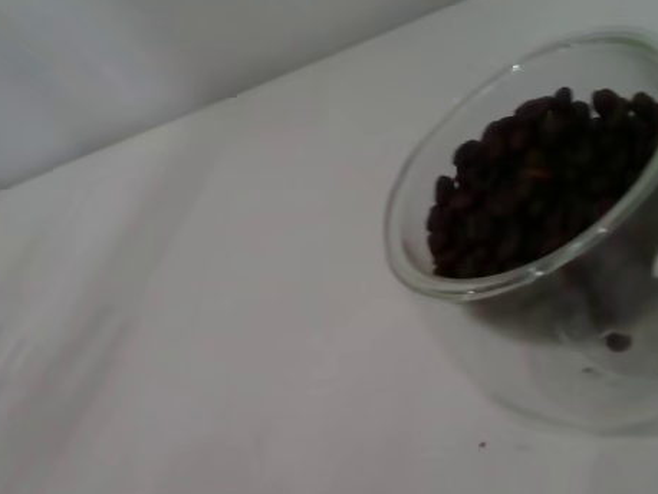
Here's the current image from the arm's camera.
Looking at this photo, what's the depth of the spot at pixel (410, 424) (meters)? 0.316
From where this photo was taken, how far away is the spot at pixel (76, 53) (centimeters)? 65.7
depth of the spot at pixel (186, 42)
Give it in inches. 24.0
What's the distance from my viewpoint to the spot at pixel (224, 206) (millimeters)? 530
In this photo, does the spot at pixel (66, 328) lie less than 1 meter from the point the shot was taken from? Yep.
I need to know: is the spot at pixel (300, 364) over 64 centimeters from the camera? Nope.
